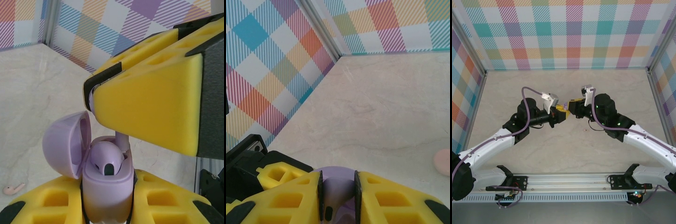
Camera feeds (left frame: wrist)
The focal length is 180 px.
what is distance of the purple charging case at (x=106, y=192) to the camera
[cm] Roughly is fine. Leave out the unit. 6
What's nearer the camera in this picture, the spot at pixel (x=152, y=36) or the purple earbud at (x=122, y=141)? purple earbud at (x=122, y=141)
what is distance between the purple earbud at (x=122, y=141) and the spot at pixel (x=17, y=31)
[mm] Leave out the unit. 730
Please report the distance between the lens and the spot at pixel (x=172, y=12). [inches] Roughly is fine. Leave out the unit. 23
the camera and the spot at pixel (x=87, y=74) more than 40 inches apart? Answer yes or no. No.
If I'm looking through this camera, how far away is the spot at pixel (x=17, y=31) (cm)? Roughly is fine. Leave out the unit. 65
